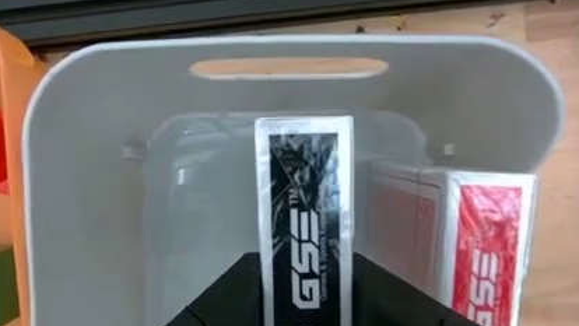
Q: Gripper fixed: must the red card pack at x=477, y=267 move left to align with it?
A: yes
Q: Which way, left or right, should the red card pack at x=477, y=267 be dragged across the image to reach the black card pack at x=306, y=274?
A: left
